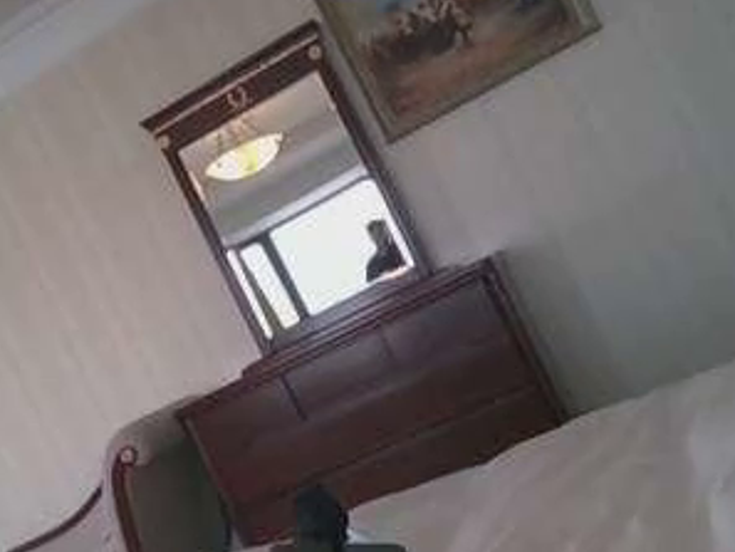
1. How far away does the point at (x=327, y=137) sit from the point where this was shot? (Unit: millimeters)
3490 mm
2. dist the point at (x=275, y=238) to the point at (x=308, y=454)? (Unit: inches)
33.9 in
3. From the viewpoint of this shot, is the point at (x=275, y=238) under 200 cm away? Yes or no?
no
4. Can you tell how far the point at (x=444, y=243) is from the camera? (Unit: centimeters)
345.8 cm
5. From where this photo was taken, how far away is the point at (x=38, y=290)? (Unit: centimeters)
374.7 cm
